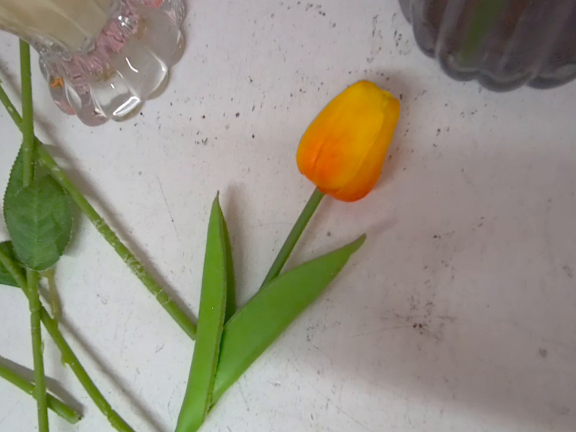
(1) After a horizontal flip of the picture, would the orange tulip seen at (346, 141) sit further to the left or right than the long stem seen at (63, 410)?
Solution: left
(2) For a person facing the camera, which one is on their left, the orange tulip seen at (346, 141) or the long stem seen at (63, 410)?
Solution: the orange tulip
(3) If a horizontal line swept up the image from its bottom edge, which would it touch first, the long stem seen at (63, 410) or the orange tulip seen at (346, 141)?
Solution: the long stem
